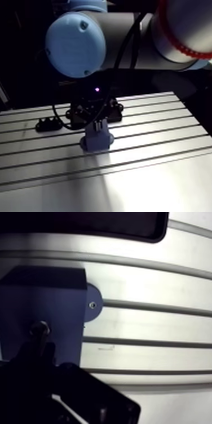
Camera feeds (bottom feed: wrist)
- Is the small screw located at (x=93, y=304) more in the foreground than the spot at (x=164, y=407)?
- Yep.
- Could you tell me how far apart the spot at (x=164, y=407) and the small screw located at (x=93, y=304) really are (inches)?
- Approximately 8.5 inches.
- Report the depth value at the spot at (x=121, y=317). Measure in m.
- Approximately 0.254 metres.
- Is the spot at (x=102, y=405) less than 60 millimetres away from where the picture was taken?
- Nope.
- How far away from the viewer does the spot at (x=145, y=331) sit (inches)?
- Approximately 10.5 inches.
